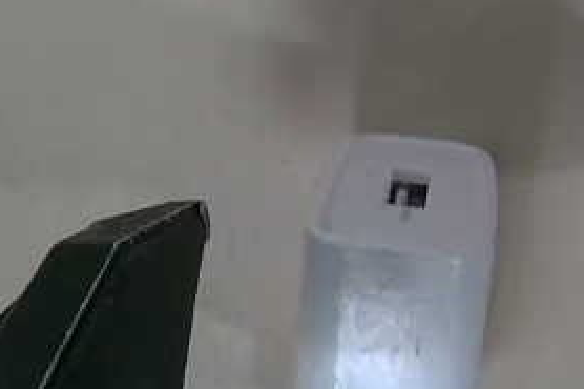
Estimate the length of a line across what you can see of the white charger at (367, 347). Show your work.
Actual size: about 2.4 cm
Opposite edges: (299, 339), (480, 361)
Apparent size = sqrt((480 - 299)^2 + (361 - 339)^2) = 182 px
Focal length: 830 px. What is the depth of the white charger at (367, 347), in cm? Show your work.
Depth = focal length * actual size / apparent size = 830 * 2.4 / 182 = 10.9 cm
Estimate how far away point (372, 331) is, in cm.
10.6
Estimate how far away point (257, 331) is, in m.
0.138
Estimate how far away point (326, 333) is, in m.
0.106
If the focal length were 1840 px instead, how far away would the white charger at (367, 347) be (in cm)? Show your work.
Depth = focal length * actual size / apparent size = 1840 * 2.4 / 182 = 24.3 cm
